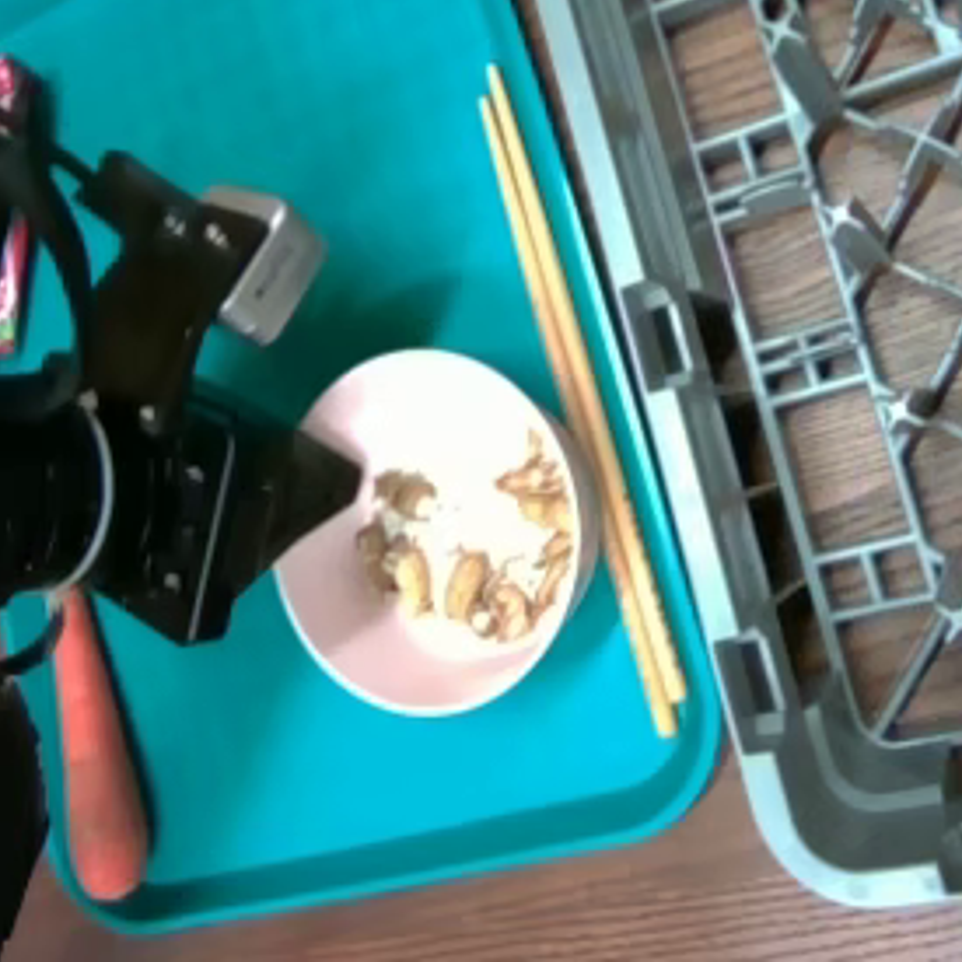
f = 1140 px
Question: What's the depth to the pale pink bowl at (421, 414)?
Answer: 40.8 cm.

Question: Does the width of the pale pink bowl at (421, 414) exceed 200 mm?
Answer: No.

